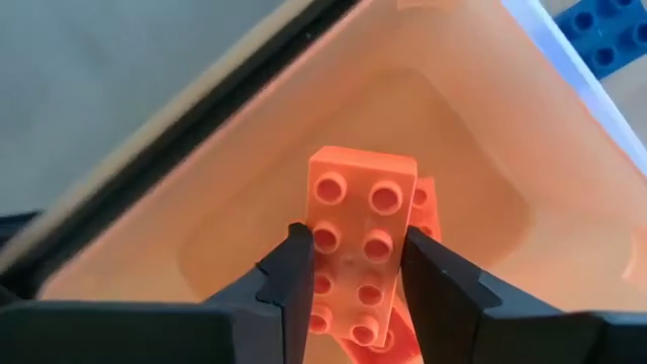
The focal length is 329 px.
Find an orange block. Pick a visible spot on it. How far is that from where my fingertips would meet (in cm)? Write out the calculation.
Where the fingertips would meet: pixel (356, 243), depth ≈ 11.0 cm
Orange block: pixel (356, 243), depth ≈ 10.1 cm
Forward = object depth - fingertip depth = 10.1 - 11.0 = -0.9 cm
Right of the fingertips ≈ -0.1 cm
Down from the fingertips ≈ -0.2 cm
Straight-line distance = √(forward² + right² + down²) = √((-0.9)² + (-0.1)² + (-0.2)²) = 0.9 cm
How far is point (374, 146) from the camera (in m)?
0.16
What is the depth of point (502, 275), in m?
0.16
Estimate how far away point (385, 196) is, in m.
0.10
